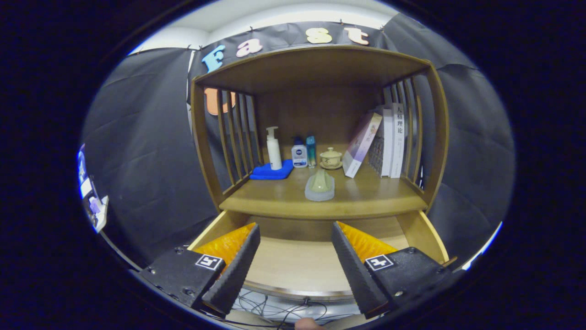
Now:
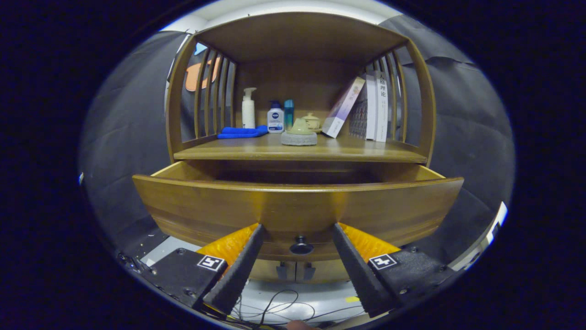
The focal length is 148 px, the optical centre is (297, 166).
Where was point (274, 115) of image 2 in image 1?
[298, 152]
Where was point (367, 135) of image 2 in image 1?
[382, 173]
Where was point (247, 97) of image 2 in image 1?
[270, 136]
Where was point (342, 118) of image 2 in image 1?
[359, 160]
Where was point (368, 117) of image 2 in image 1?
[384, 156]
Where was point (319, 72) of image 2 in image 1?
[337, 102]
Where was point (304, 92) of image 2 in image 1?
[324, 125]
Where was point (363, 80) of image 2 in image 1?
[380, 117]
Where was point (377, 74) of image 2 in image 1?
[394, 107]
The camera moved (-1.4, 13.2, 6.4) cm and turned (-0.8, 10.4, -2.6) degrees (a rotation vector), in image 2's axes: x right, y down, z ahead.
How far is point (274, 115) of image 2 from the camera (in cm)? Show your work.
Match in image 1: (298, 152)
Lens distortion: too large to triangulate
Depth ≈ 48.7 cm
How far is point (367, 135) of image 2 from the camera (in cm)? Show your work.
Match in image 1: (382, 173)
Lens distortion: too large to triangulate
Depth ≈ 38.7 cm
